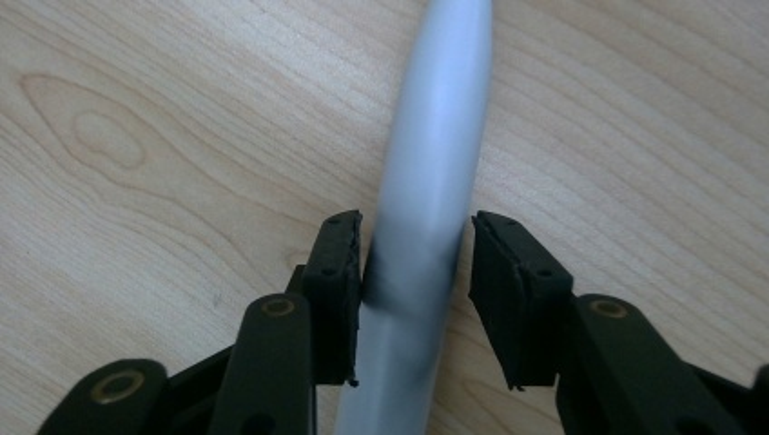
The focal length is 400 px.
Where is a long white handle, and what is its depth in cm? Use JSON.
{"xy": [434, 149], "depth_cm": 8.6}
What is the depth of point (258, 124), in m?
0.12
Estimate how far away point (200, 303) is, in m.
0.12
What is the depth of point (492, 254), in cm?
8.4
